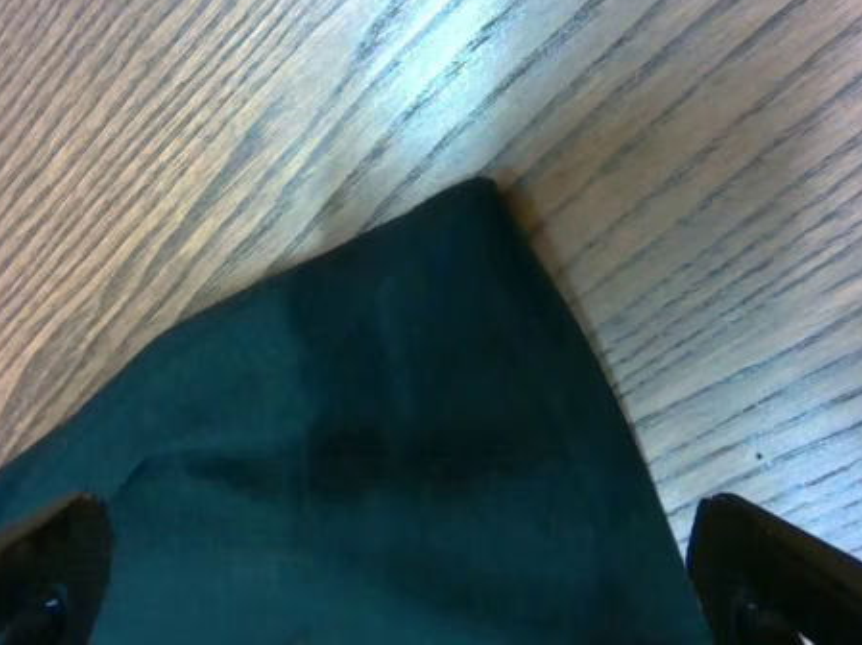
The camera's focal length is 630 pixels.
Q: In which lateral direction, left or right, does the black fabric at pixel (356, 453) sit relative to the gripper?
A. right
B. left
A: B
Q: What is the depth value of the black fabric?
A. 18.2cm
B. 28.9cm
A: A
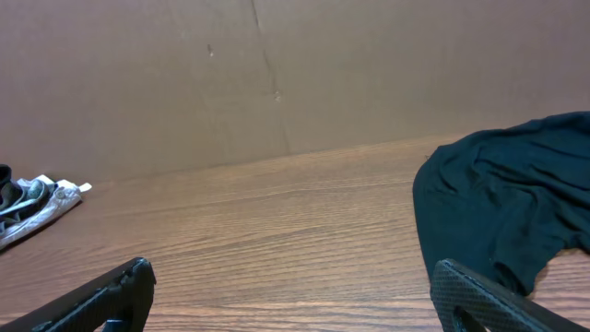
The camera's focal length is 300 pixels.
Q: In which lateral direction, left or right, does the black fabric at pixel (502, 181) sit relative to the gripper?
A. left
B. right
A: B
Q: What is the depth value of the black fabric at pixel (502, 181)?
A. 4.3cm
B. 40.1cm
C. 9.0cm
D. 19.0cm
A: B
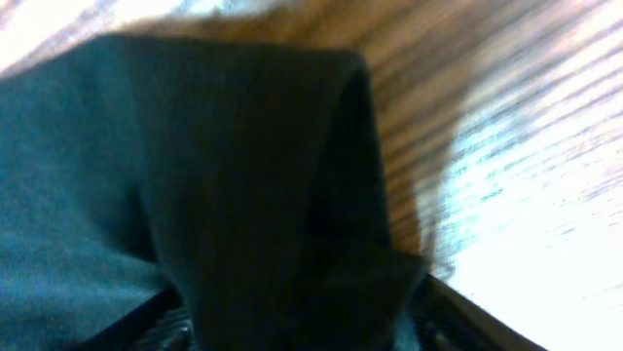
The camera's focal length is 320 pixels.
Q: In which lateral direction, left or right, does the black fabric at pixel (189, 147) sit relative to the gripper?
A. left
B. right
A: A
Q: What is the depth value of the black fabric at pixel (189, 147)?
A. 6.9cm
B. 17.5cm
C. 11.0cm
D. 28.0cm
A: A
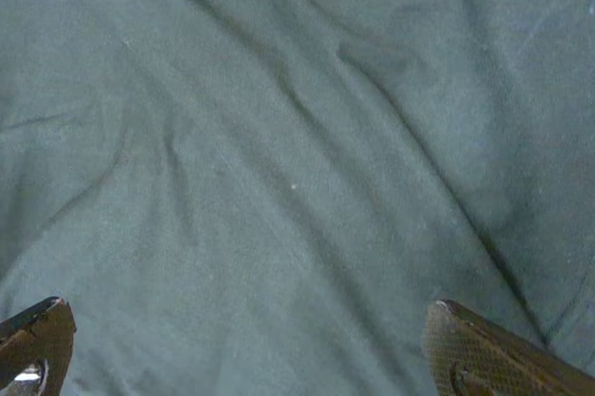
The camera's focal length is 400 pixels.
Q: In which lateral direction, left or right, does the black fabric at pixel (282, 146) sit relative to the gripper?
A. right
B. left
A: A
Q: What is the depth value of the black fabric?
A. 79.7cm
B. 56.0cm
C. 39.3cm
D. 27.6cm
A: D
